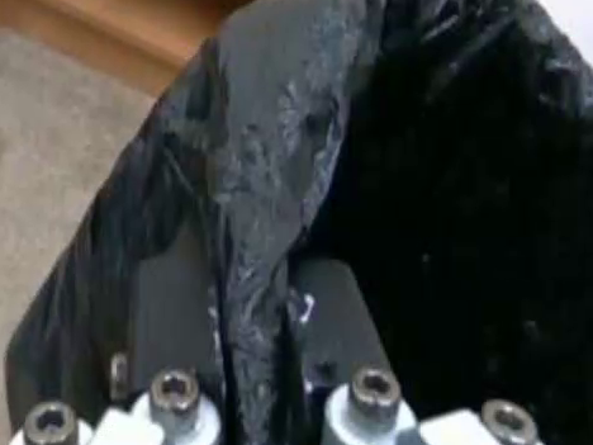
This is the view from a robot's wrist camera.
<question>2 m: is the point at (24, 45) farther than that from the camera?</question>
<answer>No.</answer>
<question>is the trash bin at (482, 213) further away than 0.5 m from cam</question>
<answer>No.</answer>
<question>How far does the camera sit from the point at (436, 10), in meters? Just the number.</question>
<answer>0.199</answer>
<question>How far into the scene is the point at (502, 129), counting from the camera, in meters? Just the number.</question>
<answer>0.233</answer>
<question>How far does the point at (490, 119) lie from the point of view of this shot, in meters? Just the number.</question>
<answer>0.231</answer>
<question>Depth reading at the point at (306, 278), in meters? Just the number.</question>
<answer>0.120</answer>
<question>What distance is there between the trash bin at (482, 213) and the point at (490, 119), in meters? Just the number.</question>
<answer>0.031</answer>
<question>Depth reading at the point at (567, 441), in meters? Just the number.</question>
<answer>0.260</answer>
